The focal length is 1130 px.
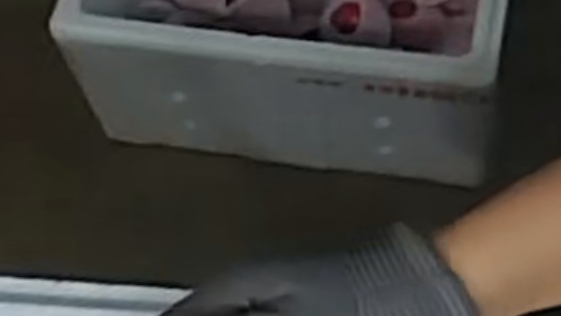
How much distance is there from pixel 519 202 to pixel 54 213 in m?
1.345

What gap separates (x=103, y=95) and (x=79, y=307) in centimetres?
94.0

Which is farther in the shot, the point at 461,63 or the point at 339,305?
the point at 461,63

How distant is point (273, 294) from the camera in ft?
1.304

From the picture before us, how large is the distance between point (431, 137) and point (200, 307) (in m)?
0.969

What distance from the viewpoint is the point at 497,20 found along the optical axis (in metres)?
1.258

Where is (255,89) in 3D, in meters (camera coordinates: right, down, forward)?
(-0.028, -0.079, 1.313)

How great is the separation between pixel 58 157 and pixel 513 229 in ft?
4.518

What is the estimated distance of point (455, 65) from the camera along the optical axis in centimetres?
122.3

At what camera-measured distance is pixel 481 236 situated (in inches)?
15.73

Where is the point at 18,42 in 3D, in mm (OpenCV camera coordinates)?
(-381, -170, 1712)

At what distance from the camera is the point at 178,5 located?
1434mm

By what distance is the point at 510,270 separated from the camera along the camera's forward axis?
0.399 m

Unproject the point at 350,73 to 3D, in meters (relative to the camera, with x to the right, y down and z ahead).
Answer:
(0.078, -0.094, 1.247)

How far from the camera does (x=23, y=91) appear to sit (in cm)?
171.4

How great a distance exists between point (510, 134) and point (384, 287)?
3.873 ft

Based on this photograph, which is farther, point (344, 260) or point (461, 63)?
point (461, 63)

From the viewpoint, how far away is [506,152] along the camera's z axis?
1526 millimetres

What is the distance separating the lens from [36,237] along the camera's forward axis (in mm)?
1665

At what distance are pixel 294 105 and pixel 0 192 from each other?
0.540 m
